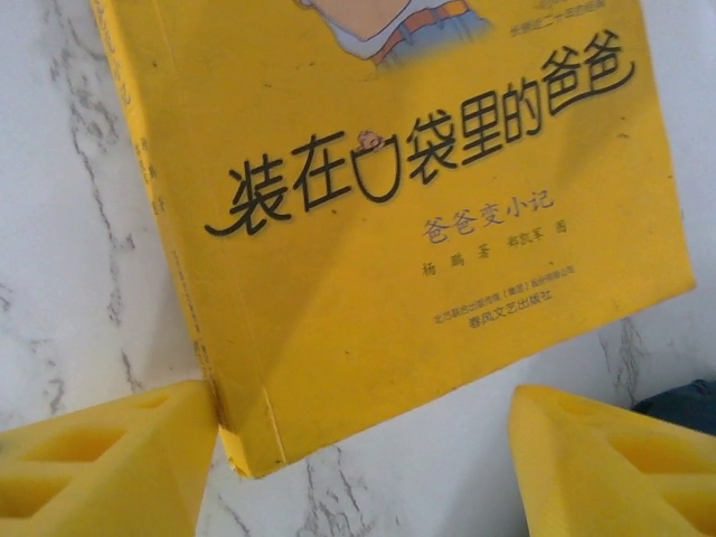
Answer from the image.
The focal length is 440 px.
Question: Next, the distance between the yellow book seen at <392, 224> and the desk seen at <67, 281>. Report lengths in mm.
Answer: 69 mm

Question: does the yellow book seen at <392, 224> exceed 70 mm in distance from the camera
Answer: yes

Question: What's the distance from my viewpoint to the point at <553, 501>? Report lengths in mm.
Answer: 73 mm

